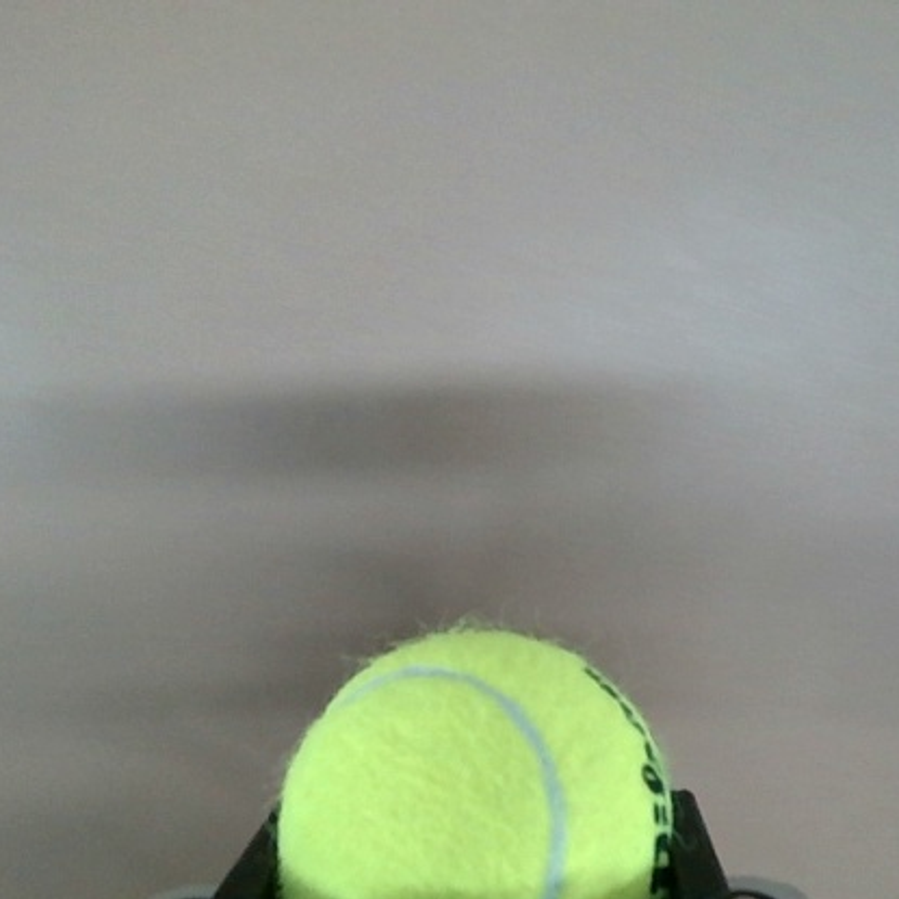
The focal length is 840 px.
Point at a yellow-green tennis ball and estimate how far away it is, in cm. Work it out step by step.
Position in the image: (477, 813)
Edge pixels: (278, 834), (668, 834)
Apparent size = 668 − 278 = 390 px
True size ≈ 6.0 cm
Depth = focal length × true size ÷ apparent size = 840 × 6.0 ÷ 390 = 12.9 cm
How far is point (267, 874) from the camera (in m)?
0.13
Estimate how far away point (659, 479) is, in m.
0.27
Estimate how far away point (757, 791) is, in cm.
29.0
